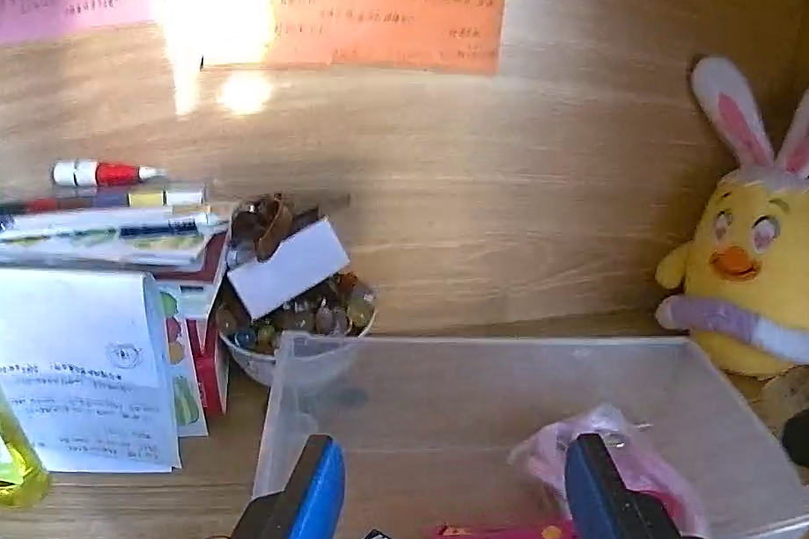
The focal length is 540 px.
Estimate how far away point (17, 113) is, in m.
0.263
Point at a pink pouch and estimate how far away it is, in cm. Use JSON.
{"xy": [642, 464], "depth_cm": 29.4}
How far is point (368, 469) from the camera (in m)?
0.305
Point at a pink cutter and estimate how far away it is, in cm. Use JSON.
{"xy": [502, 535], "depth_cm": 25.1}
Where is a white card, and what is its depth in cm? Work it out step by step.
Location: (288, 265)
Opposite edges: (238, 298), (339, 240)
Size in pixels = √((339 - 238)² + (298 - 240)²) = 116 px
Real size ≈ 7.1 cm
Distance = focal length × real size / size in pixels = 540 × 7.1 / 116 = 33.1 cm
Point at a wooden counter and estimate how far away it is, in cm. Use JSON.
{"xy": [123, 518], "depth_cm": 24.3}
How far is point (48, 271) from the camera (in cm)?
19.4
